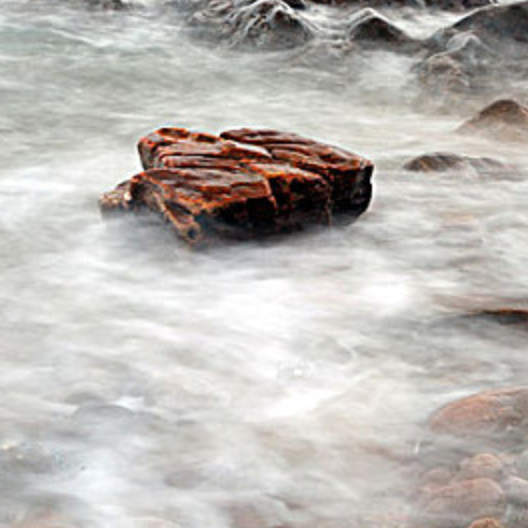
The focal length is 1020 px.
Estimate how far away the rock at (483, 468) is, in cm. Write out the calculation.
Edge pixels: (458, 466), (504, 469)
Physical size ≈ 9.1 cm
Size in the image = √((504 − 458)² + (469 − 466)²) = 46 px
Depth = focal length × physical size ÷ size in the image = 1020 × 9.1 ÷ 46 = 201.8 cm
